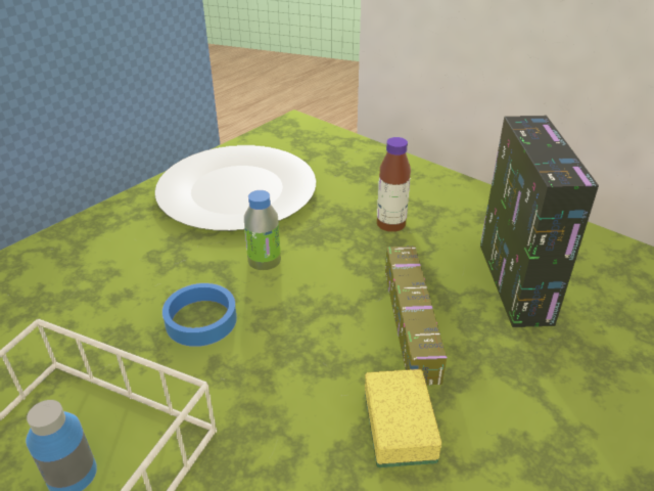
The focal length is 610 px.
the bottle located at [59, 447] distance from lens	22.1 inches
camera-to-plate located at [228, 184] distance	41.4 inches
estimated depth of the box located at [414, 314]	28.9 inches
